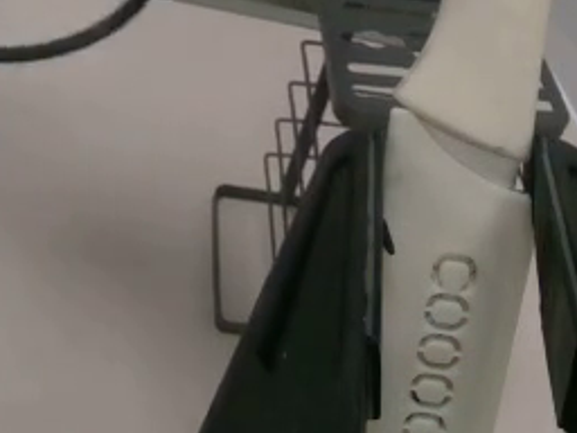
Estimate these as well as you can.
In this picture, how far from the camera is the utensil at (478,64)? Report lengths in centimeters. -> 10.9 cm
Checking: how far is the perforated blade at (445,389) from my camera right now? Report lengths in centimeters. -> 12.2 cm
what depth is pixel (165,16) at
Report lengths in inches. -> 27.7 in
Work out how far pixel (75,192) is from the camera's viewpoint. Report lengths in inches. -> 21.2 in
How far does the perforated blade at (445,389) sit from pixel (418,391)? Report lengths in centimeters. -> 0.5 cm
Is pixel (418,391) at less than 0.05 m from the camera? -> no
